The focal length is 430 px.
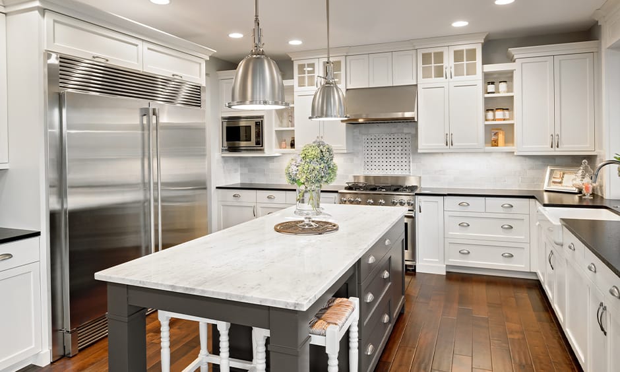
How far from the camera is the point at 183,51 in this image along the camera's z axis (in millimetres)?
4184

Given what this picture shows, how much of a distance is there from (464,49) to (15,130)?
4425 millimetres

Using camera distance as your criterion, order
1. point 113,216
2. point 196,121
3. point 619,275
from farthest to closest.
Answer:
point 196,121
point 113,216
point 619,275

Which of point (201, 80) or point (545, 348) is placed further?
point (201, 80)

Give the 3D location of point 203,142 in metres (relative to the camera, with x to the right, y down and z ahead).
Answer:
(-1.09, -0.45, 4.40)

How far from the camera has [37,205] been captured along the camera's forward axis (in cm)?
291

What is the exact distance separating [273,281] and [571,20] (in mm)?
4367

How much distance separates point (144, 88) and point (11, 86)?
0.99 m

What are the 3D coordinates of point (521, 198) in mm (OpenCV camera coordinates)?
(2220, 128, 4508)

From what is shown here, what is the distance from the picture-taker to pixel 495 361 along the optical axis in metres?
2.80

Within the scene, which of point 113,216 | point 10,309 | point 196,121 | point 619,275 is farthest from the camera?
point 196,121

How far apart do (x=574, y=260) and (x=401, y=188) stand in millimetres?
2602

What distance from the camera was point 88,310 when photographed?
3.15 metres

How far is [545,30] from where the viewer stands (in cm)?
471

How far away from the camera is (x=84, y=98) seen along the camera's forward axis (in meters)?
3.08

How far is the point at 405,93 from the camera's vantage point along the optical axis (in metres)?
5.11

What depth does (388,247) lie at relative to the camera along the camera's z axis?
299cm

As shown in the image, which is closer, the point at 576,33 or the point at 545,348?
the point at 545,348

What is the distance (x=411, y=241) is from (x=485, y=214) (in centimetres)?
84

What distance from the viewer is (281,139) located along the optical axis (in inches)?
239

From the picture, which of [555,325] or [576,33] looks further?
[576,33]

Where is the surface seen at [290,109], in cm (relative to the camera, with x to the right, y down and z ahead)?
(-27, -108, 602)

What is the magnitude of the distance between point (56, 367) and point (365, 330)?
2.08 meters
